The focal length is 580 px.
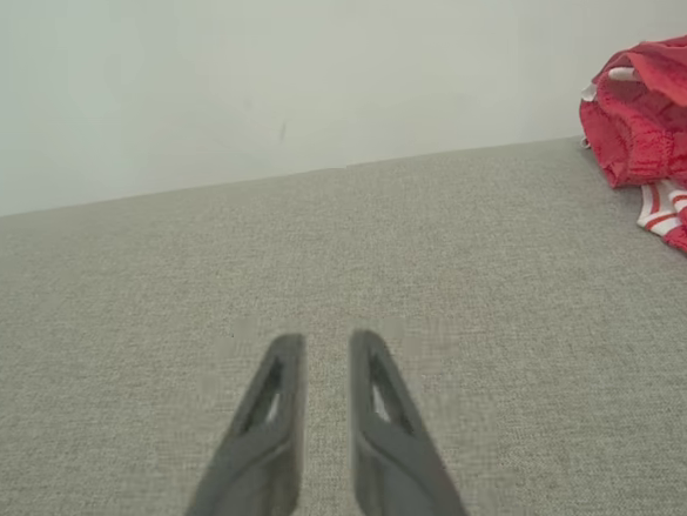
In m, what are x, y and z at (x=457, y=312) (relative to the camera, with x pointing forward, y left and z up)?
(0.259, -0.051, -0.024)

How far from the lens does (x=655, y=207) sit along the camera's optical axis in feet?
0.988

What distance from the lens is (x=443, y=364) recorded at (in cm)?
23.1

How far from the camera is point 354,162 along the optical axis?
653mm

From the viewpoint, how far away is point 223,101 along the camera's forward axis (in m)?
0.634

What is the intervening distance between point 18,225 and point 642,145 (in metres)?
0.413

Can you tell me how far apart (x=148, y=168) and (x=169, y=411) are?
493mm

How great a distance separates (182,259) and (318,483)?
18.8cm

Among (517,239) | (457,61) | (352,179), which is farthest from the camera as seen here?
(457,61)

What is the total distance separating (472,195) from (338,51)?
0.306m

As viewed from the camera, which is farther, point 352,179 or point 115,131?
point 115,131

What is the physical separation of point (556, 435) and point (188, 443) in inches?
5.33

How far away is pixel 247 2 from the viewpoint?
1.946 ft

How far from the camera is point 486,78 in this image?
609 millimetres

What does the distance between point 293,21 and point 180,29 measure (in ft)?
0.373

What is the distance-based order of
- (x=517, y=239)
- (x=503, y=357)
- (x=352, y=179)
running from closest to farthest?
1. (x=503, y=357)
2. (x=517, y=239)
3. (x=352, y=179)

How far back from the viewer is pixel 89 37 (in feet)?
2.017

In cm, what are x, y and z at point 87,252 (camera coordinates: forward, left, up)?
(36.7, 16.1, 0.3)

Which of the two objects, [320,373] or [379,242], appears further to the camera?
[379,242]

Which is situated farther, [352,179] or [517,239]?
[352,179]

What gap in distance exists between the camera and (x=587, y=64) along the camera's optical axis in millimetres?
596

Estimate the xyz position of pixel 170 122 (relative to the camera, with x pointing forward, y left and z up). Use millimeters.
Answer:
(647, 186, 144)

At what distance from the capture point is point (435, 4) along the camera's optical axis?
58.4 centimetres
